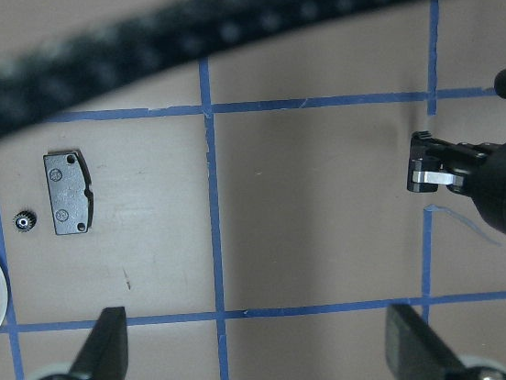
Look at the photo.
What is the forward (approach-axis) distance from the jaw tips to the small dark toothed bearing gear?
11.7 inches.
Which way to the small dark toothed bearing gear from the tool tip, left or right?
Left.
